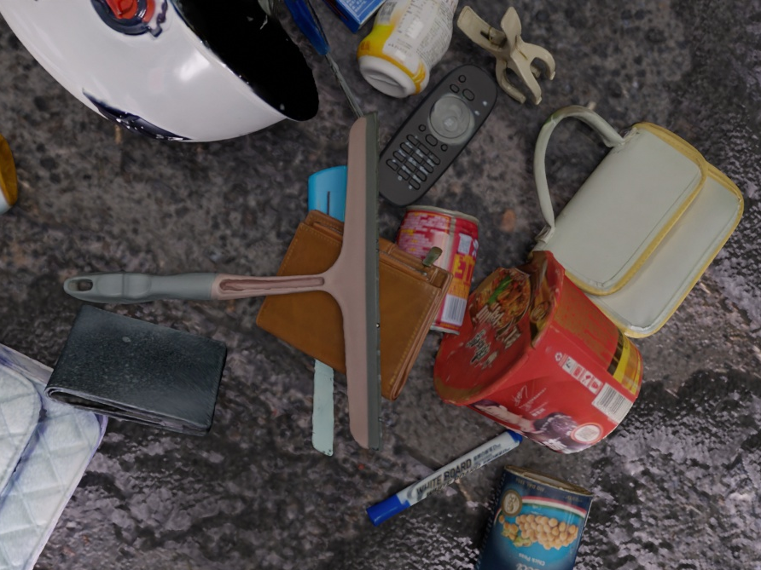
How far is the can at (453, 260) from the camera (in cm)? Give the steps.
Edges: (437, 207), (437, 331)
Actual size parallel to the image plane ≈ 9.9 cm
Apparent size = 331 − 207 = 124 px
Focal length ≈ 780 px
Distance = focal length × actual size ÷ apparent size = 780 × 9.9 ÷ 124 = 62.3 cm
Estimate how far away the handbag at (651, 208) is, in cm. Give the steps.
Edges: (538, 135), (701, 277)
Actual size parallel to the image plane ≈ 18.0 cm
Apparent size = √((701 − 538)² + (277 − 135)²) = 216 px
Distance = focal length × actual size ÷ apparent size = 780 × 18.0 ÷ 216 = 65.0 cm
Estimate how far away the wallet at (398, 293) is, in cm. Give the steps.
Edges: (279, 265), (427, 334)
Actual size parallel to the image plane ≈ 12.5 cm
Apparent size = √((427 − 279)² + (334 − 265)²) = 163 px
Distance = focal length × actual size ÷ apparent size = 780 × 12.5 ÷ 163 = 59.8 cm
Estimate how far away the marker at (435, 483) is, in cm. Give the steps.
Edges: (369, 518), (520, 434)
Actual size parallel to the image plane ≈ 14.6 cm
Apparent size = √((520 − 369)² + (518 − 434)²) = 173 px
Distance = focal length × actual size ÷ apparent size = 780 × 14.6 ÷ 173 = 65.8 cm
